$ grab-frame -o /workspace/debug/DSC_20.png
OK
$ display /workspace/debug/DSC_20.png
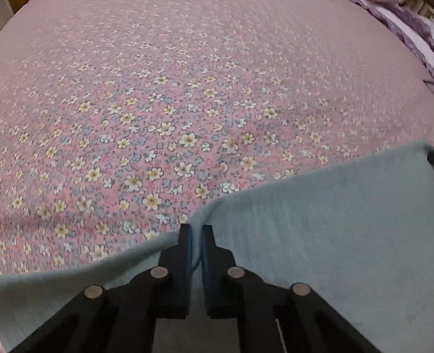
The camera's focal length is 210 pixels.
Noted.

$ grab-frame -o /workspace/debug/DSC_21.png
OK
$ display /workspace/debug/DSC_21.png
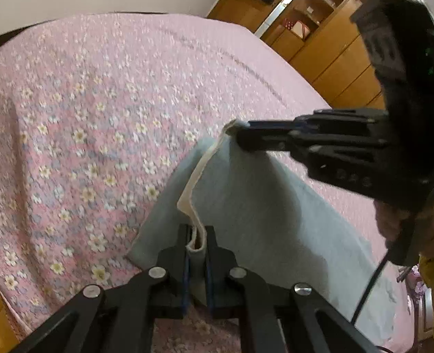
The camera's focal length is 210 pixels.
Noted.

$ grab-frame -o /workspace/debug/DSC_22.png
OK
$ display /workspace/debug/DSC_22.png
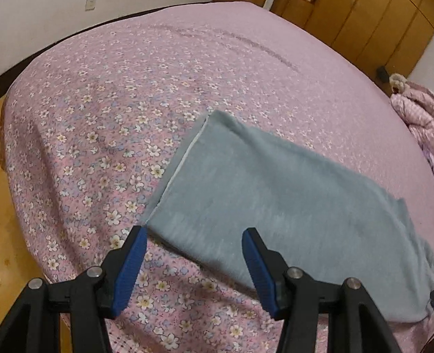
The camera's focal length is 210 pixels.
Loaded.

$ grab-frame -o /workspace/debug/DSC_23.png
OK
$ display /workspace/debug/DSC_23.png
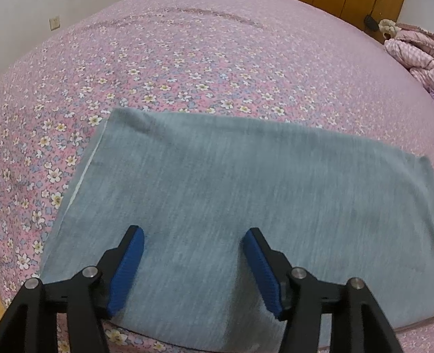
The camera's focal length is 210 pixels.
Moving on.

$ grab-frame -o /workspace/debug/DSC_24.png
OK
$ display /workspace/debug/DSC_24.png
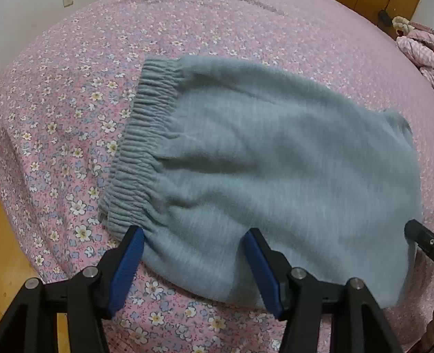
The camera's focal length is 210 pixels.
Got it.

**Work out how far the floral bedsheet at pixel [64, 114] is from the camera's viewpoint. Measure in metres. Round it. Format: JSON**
{"result_m": 0.15}

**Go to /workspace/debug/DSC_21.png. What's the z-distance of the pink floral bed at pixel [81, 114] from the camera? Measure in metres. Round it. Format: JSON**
{"result_m": 0.17}

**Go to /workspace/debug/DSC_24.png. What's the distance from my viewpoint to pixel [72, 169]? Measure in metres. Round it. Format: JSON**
{"result_m": 0.14}

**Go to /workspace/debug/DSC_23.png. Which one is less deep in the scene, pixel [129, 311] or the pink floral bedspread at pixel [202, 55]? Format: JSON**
{"result": "pixel [129, 311]"}

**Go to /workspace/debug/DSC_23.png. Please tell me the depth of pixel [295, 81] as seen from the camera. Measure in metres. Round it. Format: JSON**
{"result_m": 0.22}

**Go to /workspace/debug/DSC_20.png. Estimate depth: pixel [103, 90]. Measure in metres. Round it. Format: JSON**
{"result_m": 0.19}

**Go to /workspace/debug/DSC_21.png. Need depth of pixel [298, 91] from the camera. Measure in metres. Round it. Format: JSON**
{"result_m": 0.76}

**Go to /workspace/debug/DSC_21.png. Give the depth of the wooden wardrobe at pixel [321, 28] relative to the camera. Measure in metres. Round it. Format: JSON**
{"result_m": 2.16}

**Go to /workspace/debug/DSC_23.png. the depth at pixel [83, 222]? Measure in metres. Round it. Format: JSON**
{"result_m": 0.11}

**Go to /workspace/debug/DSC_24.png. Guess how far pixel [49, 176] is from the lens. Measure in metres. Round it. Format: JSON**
{"result_m": 0.13}

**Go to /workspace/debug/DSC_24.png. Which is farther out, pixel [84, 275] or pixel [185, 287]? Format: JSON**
{"result": "pixel [185, 287]"}

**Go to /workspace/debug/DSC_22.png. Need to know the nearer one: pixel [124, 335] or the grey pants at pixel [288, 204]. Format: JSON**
{"result": "pixel [124, 335]"}

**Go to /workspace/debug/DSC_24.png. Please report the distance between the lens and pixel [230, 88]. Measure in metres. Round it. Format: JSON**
{"result_m": 0.14}

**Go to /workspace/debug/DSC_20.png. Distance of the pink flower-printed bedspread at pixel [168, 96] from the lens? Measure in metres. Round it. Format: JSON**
{"result_m": 0.20}

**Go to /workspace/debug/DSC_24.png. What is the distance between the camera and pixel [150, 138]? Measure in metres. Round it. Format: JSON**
{"result_m": 0.13}

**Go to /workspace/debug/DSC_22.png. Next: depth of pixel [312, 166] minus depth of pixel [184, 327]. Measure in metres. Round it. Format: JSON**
{"result_m": 0.10}

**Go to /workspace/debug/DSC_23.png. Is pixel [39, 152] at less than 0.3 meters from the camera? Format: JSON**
{"result": true}

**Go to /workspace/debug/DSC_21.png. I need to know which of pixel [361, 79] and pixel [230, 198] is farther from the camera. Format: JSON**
{"result": "pixel [361, 79]"}

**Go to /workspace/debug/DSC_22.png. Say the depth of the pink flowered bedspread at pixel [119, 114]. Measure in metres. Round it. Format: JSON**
{"result_m": 0.19}

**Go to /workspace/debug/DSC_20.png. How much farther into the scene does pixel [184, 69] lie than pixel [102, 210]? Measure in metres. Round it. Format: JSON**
{"result_m": 0.07}

